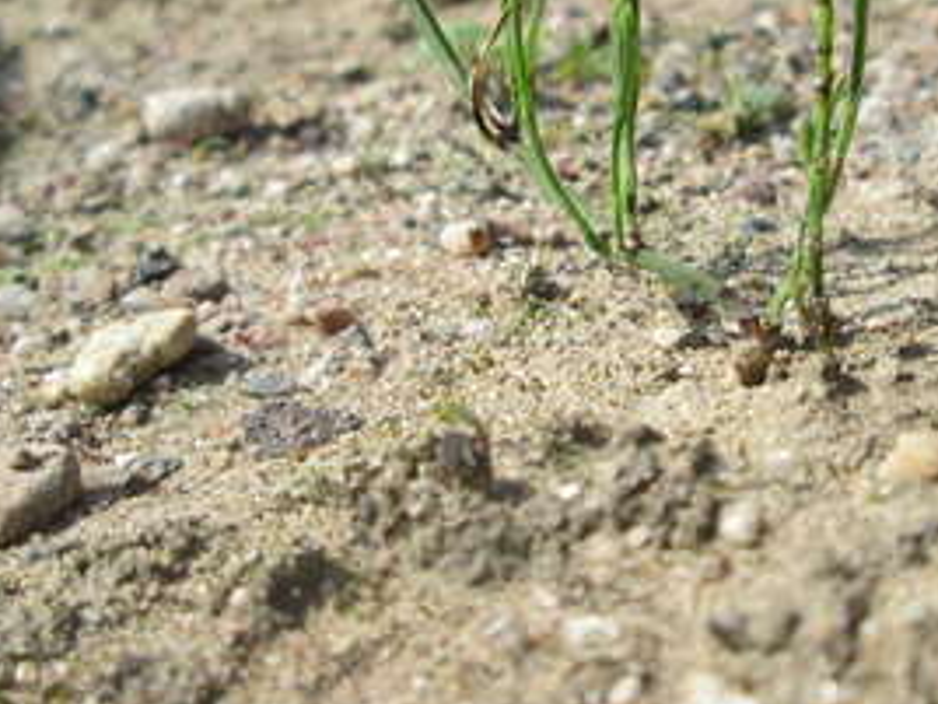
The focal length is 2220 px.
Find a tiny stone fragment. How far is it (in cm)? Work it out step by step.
Pixel: (131, 355)
Edge pixels: (68, 390), (194, 320)
Size in the image = √((194 - 68)² + (390 - 320)²) = 144 px
Physical size ≈ 1.2 cm
Distance = focal length × physical size / size in the image = 2220 × 1.2 / 144 = 18.5 cm
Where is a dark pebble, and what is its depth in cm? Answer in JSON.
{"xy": [295, 429], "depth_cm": 18.2}
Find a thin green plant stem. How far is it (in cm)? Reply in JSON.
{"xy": [526, 64], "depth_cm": 17.6}
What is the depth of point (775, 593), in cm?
15.5
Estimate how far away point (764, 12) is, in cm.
25.1
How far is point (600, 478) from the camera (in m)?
0.17
